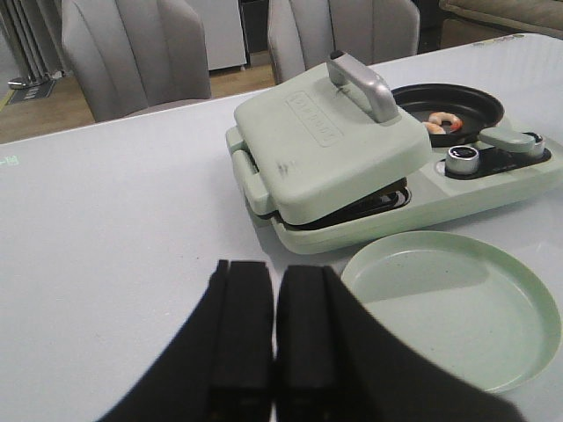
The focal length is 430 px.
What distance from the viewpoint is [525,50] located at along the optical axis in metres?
0.96

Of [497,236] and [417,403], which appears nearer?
[417,403]

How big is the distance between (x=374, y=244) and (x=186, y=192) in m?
0.29

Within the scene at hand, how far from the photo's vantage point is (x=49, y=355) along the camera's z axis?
403 mm

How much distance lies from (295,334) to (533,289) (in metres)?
0.38

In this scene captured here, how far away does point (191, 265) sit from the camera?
48.6 cm

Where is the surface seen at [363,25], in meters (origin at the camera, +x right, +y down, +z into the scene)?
(0.258, -0.524, 1.373)

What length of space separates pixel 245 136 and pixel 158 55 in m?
1.26

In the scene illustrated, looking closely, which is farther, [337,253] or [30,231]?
[30,231]

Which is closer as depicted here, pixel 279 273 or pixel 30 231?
pixel 279 273

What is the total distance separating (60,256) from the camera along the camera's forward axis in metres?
0.52

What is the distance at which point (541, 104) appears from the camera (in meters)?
0.73

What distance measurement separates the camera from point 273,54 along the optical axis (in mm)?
1272

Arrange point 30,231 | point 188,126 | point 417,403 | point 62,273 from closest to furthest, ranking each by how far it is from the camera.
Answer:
1. point 417,403
2. point 62,273
3. point 30,231
4. point 188,126

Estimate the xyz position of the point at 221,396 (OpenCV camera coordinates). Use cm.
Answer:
(-1.0, 3.4, 7.2)

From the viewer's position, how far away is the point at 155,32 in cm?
159.9

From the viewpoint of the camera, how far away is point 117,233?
55.1 cm

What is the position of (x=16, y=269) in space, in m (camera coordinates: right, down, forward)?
(-0.313, 0.092, 0.511)

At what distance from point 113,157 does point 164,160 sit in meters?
0.09

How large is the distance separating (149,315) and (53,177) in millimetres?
377

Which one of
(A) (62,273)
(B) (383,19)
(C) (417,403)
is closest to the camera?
(C) (417,403)

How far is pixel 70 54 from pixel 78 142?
79.4 centimetres

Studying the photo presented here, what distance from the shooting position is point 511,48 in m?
0.97
